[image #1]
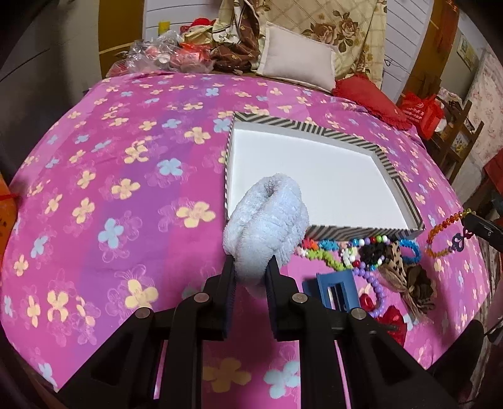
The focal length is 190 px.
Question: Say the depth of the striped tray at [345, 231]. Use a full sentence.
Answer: The striped tray at [345, 231] is at a depth of 20.4 cm.

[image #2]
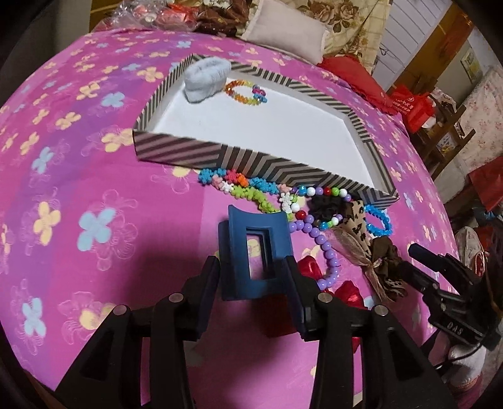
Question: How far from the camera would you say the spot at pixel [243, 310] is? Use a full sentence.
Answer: The photo places the spot at pixel [243, 310] at a depth of 13.0 cm.

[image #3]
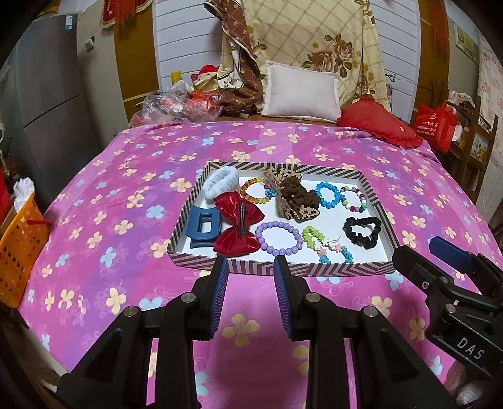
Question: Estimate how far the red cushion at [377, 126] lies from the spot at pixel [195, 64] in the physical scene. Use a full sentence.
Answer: The red cushion at [377, 126] lies at a distance from the spot at pixel [195, 64] of about 106.1 cm.

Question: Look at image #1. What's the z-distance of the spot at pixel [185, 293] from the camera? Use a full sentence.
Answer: The photo places the spot at pixel [185, 293] at a depth of 16.7 cm.

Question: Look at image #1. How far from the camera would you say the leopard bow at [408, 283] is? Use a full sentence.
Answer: The camera is separated from the leopard bow at [408, 283] by 18.2 cm.

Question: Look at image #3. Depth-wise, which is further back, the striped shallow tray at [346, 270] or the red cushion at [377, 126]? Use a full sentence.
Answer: Looking at the striped shallow tray at [346, 270] and the red cushion at [377, 126], the one further back is the red cushion.

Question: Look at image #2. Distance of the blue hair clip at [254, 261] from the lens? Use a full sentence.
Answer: The depth of the blue hair clip at [254, 261] is 15.2 cm.

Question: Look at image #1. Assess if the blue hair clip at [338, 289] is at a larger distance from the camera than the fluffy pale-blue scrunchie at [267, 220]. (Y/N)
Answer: Y

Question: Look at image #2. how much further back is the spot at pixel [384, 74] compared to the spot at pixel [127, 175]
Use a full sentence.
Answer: The depth gap between the spot at pixel [127, 175] and the farther spot at pixel [384, 74] is 70.0 cm.

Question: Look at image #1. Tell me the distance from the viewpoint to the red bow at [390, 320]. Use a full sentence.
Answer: Relative to the camera, the red bow at [390, 320] sits at a depth of 16.3 cm.

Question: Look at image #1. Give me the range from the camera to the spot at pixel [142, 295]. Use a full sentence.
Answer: The z-distance from the camera to the spot at pixel [142, 295] is 15.7 cm.

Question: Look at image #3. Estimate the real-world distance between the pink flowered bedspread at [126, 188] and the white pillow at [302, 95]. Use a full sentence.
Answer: The pink flowered bedspread at [126, 188] and the white pillow at [302, 95] are 86.9 cm apart.

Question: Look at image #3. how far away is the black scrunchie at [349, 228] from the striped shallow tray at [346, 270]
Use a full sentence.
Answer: The real-world distance between the striped shallow tray at [346, 270] and the black scrunchie at [349, 228] is approximately 8.9 cm.

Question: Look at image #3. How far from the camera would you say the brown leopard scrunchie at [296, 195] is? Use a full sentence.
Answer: The camera is separated from the brown leopard scrunchie at [296, 195] by 31.0 cm.

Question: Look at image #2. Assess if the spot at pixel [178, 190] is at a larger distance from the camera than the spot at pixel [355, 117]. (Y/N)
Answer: N

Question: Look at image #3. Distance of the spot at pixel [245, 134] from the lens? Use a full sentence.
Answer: From the lens, the spot at pixel [245, 134] is about 59.8 cm away.

